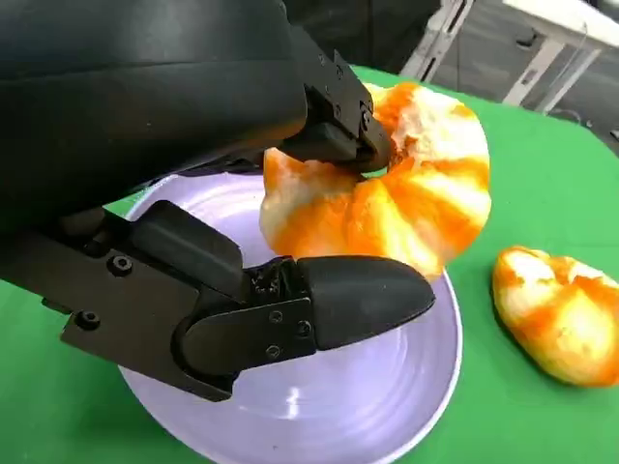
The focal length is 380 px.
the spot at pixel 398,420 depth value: 18.5 centimeters
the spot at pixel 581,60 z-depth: 230.3 centimeters
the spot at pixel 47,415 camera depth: 15.6 centimeters
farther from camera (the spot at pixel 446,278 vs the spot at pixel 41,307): the spot at pixel 446,278
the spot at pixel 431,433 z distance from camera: 20.2 centimeters
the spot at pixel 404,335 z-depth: 23.0 centimeters
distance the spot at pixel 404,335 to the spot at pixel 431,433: 5.4 centimeters
